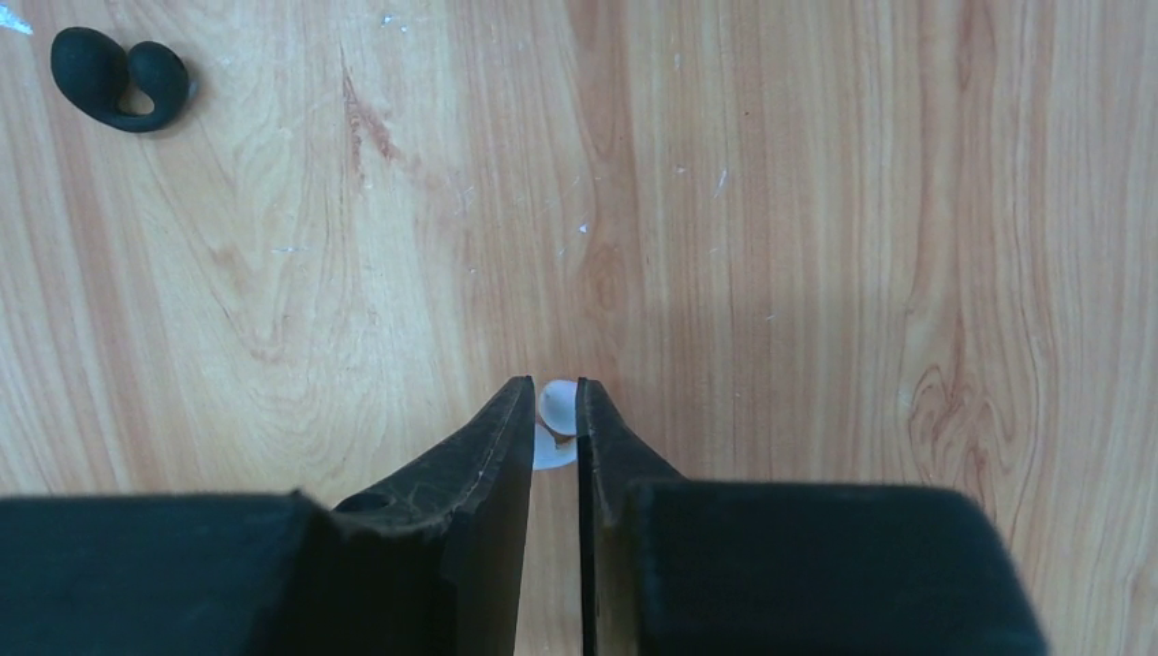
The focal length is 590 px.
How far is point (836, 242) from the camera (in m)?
0.17
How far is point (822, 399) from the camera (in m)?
0.17
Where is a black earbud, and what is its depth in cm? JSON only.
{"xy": [94, 69], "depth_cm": 13.7}
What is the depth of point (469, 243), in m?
0.16
